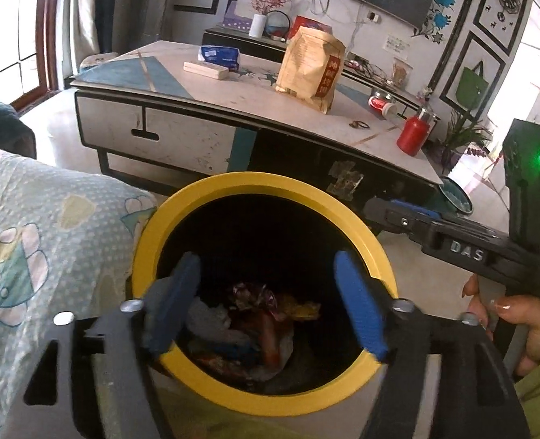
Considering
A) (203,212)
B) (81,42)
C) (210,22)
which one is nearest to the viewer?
(203,212)

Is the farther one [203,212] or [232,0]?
[232,0]

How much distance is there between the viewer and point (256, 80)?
2.623ft

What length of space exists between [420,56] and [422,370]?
95.81 inches

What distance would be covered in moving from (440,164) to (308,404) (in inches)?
101.80

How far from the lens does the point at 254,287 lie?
416 mm

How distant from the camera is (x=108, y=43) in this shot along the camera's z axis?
4.137 feet

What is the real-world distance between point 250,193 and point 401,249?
99.8cm

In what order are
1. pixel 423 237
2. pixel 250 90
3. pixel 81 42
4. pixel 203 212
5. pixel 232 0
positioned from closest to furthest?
pixel 423 237 → pixel 203 212 → pixel 250 90 → pixel 81 42 → pixel 232 0

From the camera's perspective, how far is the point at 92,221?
0.147 m

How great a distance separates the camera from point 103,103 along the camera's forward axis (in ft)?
1.941

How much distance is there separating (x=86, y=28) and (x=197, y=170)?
1.498 metres

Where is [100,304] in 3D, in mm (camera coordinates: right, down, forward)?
(-105, 56, 124)

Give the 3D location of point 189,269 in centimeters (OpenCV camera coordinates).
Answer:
(-3.5, 2.2, 10.4)

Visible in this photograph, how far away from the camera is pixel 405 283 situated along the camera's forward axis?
929 mm

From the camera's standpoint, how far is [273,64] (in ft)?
3.349

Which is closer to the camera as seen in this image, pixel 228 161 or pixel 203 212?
pixel 203 212

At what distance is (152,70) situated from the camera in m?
0.672

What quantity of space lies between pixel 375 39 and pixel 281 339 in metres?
2.229

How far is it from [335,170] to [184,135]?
17.92 inches

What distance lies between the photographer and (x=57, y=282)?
10.9cm

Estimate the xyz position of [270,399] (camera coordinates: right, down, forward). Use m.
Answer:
(0.001, 0.135, 0.151)

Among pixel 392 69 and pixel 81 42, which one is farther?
pixel 392 69
